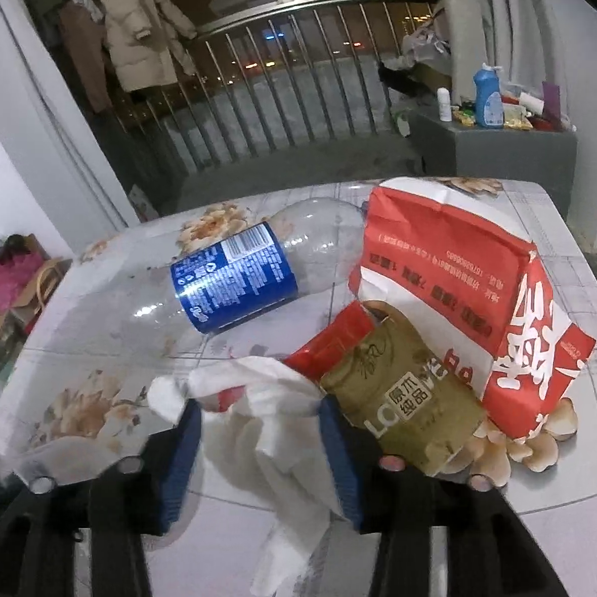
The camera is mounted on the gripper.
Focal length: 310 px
[request] Tap the brown packet at 389,384 on its side nearest the blue label at 243,274. Does it scoot left or right as the camera sees it?
[reply] Right
[request] Seen from the reverse side of a transparent slide of this photo, which side of the blue label at 243,274 is the brown packet at 389,384 on: left or right?
[reply] Left
